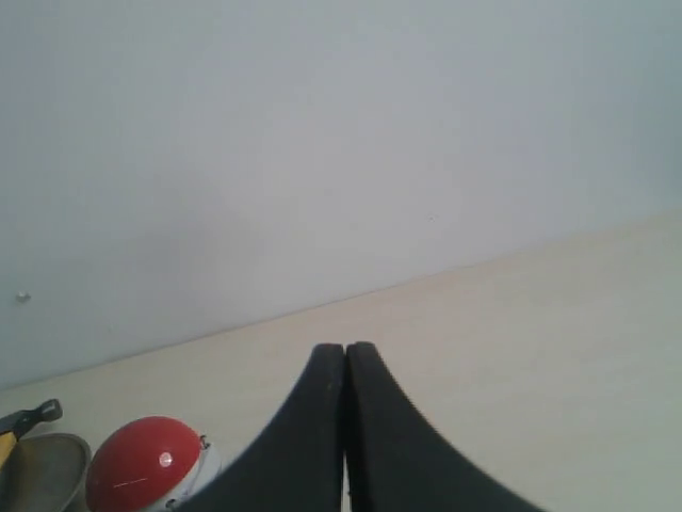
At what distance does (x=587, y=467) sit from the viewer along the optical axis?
14.20 inches

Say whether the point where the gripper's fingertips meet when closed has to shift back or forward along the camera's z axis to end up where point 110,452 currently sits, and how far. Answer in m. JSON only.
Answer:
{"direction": "forward", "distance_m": 0.286}

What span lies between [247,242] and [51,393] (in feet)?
1.058

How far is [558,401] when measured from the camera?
0.426 meters

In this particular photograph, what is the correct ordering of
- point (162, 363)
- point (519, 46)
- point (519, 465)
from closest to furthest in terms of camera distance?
point (519, 465) < point (519, 46) < point (162, 363)

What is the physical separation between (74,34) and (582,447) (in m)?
0.629

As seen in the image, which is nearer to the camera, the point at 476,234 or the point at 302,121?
the point at 302,121

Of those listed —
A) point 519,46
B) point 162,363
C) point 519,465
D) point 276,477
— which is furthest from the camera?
point 162,363

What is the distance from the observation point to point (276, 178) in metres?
0.651

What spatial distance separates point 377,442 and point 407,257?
2.040 feet

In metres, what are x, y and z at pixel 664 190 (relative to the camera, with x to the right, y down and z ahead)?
(0.419, -0.059, 0.684)

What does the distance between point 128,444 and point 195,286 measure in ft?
1.018

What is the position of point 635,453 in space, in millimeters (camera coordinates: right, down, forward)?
(202, 148, 361)

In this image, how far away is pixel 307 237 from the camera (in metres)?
0.678

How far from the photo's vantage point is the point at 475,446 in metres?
0.404

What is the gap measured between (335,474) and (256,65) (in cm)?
58.3

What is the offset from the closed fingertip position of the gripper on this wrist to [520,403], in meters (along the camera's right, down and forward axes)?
(0.147, 0.104, 0.315)

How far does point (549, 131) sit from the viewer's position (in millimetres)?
645

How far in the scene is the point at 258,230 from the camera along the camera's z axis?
67.4cm

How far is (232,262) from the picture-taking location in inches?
27.15

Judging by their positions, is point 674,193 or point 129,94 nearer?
point 129,94

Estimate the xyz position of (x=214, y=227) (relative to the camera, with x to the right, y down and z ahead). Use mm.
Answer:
(-160, -11, 673)

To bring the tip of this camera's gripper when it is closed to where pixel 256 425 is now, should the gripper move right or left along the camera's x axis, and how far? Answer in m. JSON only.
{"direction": "left", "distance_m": 0.081}

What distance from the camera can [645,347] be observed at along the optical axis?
46.1cm

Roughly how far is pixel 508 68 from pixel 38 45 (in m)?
0.529

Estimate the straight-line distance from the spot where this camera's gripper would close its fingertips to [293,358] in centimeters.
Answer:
49.3

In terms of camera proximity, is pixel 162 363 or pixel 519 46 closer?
pixel 519 46
